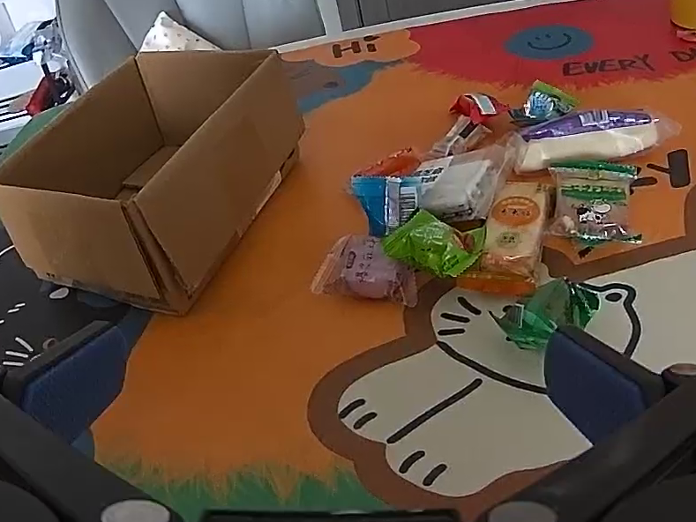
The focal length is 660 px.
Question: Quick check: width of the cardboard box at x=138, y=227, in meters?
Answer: 0.245 m.

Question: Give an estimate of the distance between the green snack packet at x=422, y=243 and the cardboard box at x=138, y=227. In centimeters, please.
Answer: 17.1 cm.

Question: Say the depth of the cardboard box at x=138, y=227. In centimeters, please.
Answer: 38.8 cm.

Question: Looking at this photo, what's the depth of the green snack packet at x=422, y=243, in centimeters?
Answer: 38.6 cm.

